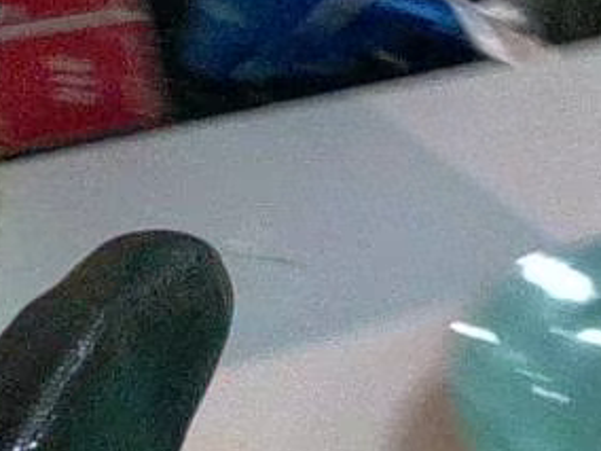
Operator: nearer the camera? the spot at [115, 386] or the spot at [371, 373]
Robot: the spot at [115, 386]
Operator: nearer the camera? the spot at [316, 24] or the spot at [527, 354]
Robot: the spot at [527, 354]
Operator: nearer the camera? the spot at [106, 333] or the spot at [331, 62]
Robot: the spot at [106, 333]
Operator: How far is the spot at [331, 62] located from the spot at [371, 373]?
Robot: approx. 548 mm
